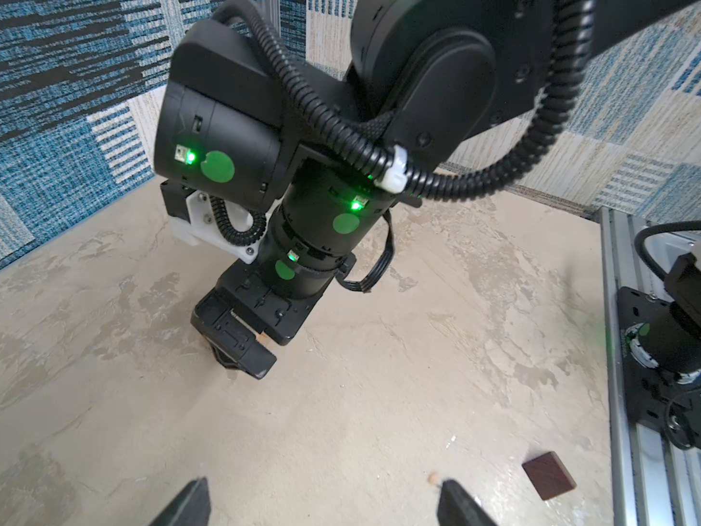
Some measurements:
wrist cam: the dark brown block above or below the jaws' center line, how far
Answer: Down 0.195 metres
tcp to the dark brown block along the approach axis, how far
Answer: 0.127 metres
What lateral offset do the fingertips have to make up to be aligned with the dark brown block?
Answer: Right 0.207 metres
